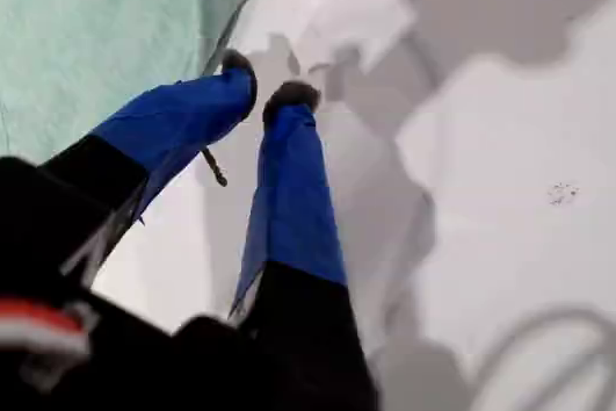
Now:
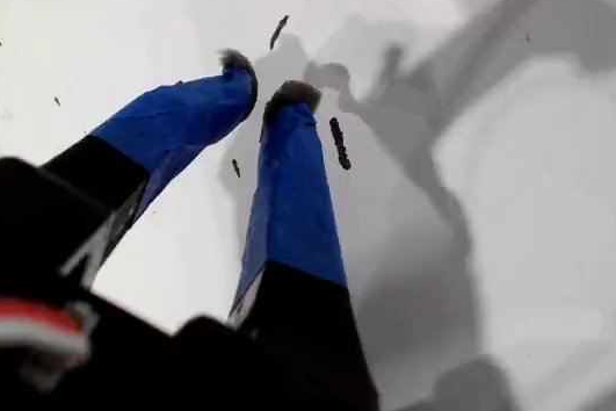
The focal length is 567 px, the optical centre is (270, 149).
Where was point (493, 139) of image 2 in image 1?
[328, 113]
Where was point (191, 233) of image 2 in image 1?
[128, 281]
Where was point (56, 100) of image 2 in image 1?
out of view
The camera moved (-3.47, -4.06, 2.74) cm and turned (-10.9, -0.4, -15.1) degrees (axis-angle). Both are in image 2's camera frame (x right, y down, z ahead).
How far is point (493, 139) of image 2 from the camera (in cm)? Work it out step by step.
Match in image 1: (328, 113)
Lens distortion: small
With the camera's turn undone = (328, 113) rotated by (10.9, 0.4, 15.1) degrees = (356, 21)
Parallax in x = 356 - 493 = -137 px
Pixels from centre = 356 - 270 = 86 px
Depth = (focal length · move right - pixels from centre · move ahead) / parallax = (567 · (-3.47) - 86 · 2.74) / (-137) = (-1967.49 - 235.64) / (-137) = -2203.13 / (-137) = 16.1 cm
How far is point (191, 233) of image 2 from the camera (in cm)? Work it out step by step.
Match in image 1: (128, 281)
Lens distortion: small
With the camera's turn undone = (128, 281) rotated by (10.9, 0.4, 15.1) degrees = (120, 132)
Parallax in y = 132 - 233 = -101 px
Pixels from centre = 132 - 149 = -17 px
Depth = (focal length · move down - pixels from centre · move ahead) / parallax = (567 · (-4.06) - (-17) · 2.74) / (-101) = (-2302.02 - (-46.58)) / (-101) = -2255.44 / (-101) = 22.3 cm
